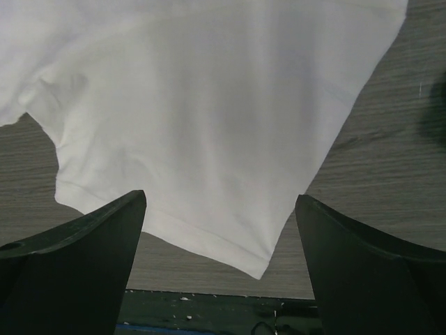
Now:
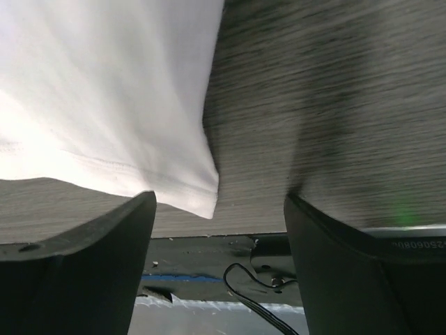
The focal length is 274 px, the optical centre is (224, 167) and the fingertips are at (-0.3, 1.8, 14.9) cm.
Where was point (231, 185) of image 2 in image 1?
[279, 260]
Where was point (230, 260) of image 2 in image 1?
[256, 320]
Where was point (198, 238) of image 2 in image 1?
[237, 297]
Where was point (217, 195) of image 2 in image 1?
[269, 263]
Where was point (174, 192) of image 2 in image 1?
[239, 257]
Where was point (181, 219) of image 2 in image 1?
[231, 280]
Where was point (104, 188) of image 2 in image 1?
[189, 247]
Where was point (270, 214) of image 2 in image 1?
[299, 284]
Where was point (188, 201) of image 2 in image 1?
[245, 266]
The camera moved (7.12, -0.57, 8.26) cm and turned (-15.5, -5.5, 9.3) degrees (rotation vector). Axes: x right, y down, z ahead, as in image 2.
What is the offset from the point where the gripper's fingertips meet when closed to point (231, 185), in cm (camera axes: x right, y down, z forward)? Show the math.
In image 1: (279, 260)
Lens distortion: small
With the camera's turn undone = (279, 260) rotated by (15.5, 5.5, -9.3) degrees = (312, 172)
Parallax in x = 312 - 231 = 81 px
Pixels from centre = 312 - 224 = 88 px
Depth = (focal length * move right - pixels from centre * move ahead) / parallax = (274 * 7.12 - 88 * 8.26) / 81 = (1950.88 - 726.88) / 81 = 1224 / 81 = 15.1 cm
Right of the camera = (x - centre x) * depth / focal length = (231 - 224) * 15.1 / 274 = 0.4 cm
Down from the camera = (y - centre y) * depth / focal length = (185 - 167) * 15.1 / 274 = 1.0 cm
From the fingertips = (right, down, depth) - fingertips = (0.4, 1.0, 15.1) - (-0.3, 1.8, 14.9) = (0.7, -0.8, 0.2) cm
Between the fingers? maybe
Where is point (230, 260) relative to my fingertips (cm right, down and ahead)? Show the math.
In image 1: (256, 320)
Lens distortion: small
With the camera's turn undone = (256, 320) rotated by (15.5, 5.5, -9.3) degrees = (295, 227)
Parallax in x = 295 - 230 = 65 px
Pixels from centre = 295 - 224 = 71 px
Depth = (focal length * move right - pixels from centre * move ahead) / parallax = (274 * 7.12 - 71 * 8.26) / 65 = (1950.88 - 586.46) / 65 = 1364.42 / 65 = 21.0 cm
Right of the camera = (x - centre x) * depth / focal length = (230 - 224) * 21.0 / 274 = 0.5 cm
Down from the camera = (y - centre y) * depth / focal length = (260 - 167) * 21.0 / 274 = 7.1 cm
From the fingertips = (right, down, depth) - fingertips = (0.5, 7.1, 21.0) - (-0.3, 1.8, 14.9) = (0.8, 5.3, 6.1) cm
Between the fingers? no
